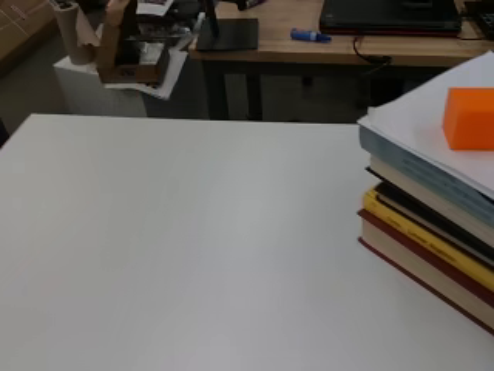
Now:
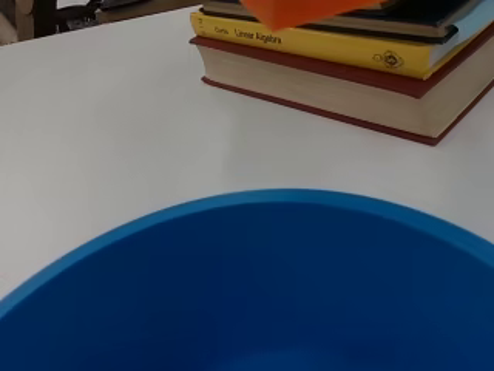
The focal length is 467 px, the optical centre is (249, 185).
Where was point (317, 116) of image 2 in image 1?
[469, 320]
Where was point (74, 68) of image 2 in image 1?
[229, 181]
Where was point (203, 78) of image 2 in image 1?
[359, 238]
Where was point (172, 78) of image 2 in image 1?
[326, 224]
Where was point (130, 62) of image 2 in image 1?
[281, 189]
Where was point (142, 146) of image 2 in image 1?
[322, 310]
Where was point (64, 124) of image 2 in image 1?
[241, 258]
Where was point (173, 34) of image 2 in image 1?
[313, 161]
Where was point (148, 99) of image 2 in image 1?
[311, 248]
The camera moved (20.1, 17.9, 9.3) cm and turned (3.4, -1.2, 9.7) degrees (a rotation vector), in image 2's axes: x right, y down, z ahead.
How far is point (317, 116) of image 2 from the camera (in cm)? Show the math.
Same point in image 1: (469, 320)
Lens distortion: small
With the camera's turn undone = (469, 320) rotated by (-3.4, 1.2, -9.7) degrees = (508, 311)
Shift in y = 311 - 116 = 195 px
Pixels from centre = 311 - 185 = 126 px
Depth = (focal length · move down - pixels from centre · move ahead) / shift = (467 · 17.9 - 126 · 9.3) / 195 = (8359.3 - 1171.8) / 195 = 7187.5 / 195 = 36.9 cm
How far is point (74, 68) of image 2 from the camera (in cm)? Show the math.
Same point in image 1: (229, 181)
Lens distortion: small
With the camera's turn undone = (229, 181) rotated by (-3.4, 1.2, -9.7) degrees = (241, 211)
Shift in x = 241 - 74 = 167 px
Pixels from centre = 241 - 249 = -8 px
Depth = (focal length · move right - pixels from centre · move ahead) / shift = (467 · 20.1 - (-8) · 9.3) / 167 = (9386.7 - (-74.4)) / 167 = 9461.1 / 167 = 56.7 cm
